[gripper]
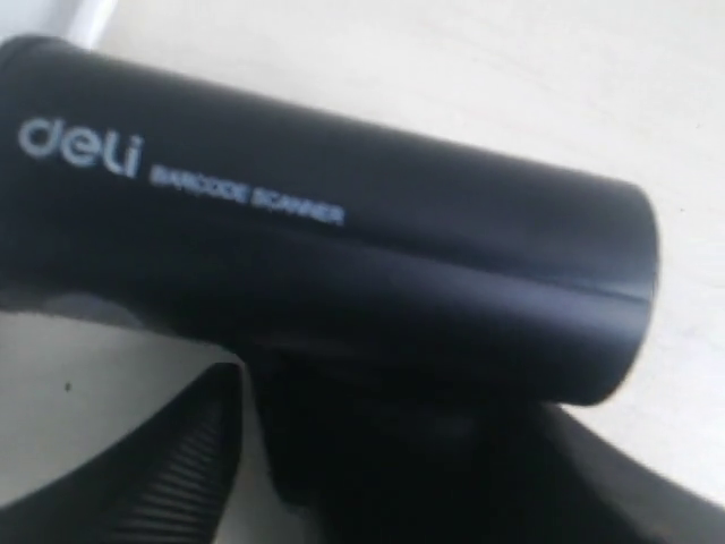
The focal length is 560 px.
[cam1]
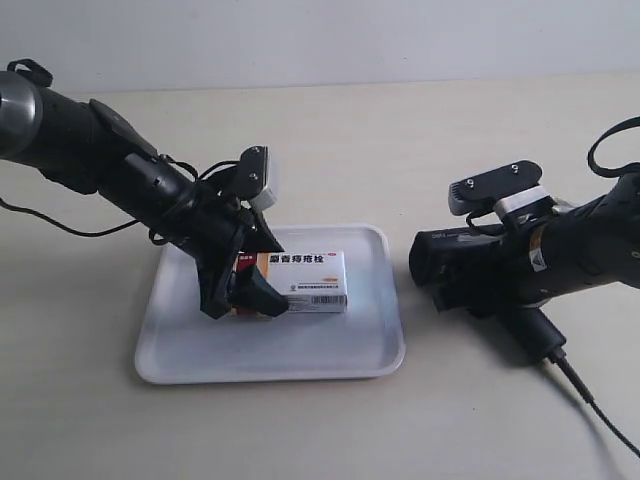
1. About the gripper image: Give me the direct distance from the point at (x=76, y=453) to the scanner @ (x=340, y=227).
9.8 cm
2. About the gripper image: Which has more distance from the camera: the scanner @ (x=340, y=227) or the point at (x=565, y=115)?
the point at (x=565, y=115)
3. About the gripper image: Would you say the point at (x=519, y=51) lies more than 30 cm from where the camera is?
no
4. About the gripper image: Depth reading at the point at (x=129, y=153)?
7.8 cm
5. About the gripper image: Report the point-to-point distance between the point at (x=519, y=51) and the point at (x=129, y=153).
10.8 cm
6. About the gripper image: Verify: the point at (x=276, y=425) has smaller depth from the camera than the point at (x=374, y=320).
no
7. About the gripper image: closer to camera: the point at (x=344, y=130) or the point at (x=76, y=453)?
the point at (x=344, y=130)
